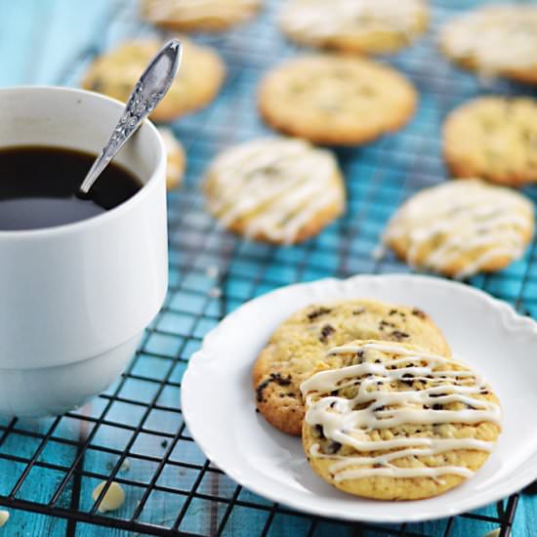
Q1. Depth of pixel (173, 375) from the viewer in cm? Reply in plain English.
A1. About 59.9 cm.

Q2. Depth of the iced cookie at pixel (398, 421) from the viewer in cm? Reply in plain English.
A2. About 48.8 cm.

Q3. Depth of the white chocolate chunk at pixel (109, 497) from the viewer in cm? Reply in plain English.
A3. About 53.2 cm.

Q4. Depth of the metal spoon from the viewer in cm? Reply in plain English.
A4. About 52.5 cm.

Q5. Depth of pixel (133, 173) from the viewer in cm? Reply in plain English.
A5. About 53.2 cm.

